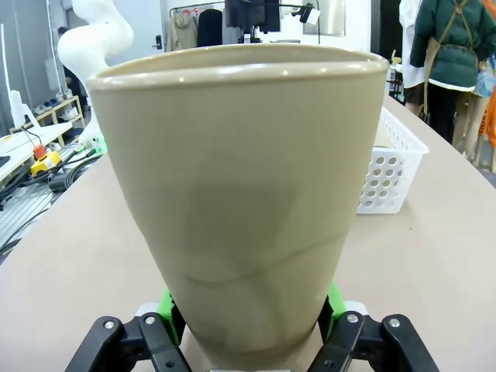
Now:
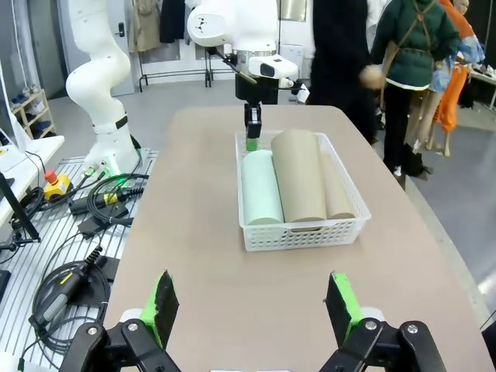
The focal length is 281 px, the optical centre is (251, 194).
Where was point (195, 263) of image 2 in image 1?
[123, 226]
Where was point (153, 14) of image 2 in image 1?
[191, 27]
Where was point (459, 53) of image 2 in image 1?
out of view
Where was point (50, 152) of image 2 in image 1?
[53, 135]
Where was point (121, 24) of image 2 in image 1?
[158, 36]
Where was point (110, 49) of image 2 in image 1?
[109, 15]
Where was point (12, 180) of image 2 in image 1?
[7, 158]
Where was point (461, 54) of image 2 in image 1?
out of view
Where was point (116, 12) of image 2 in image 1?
[153, 24]
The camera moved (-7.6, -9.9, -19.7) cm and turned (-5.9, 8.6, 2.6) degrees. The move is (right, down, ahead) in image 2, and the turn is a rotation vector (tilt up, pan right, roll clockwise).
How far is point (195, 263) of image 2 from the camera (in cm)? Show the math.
Match in image 1: (123, 226)
Lens distortion: too large to triangulate
Depth ≈ 44.0 cm
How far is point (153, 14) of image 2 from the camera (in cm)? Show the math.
Match in image 1: (191, 27)
Lens distortion: too large to triangulate
Depth ≈ 293.2 cm
